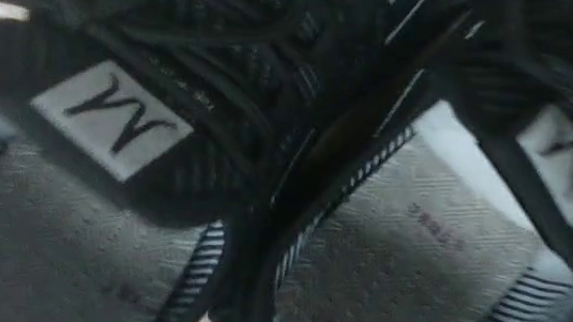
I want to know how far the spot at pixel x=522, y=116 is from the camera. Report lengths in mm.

238 mm

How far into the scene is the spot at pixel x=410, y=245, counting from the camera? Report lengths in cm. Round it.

27 cm

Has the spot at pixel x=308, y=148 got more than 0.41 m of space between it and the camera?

no

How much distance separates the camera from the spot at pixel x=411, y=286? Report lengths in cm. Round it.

27 cm

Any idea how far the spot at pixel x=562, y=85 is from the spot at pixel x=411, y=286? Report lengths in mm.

70 mm

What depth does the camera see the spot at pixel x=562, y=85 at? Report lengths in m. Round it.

0.24 m

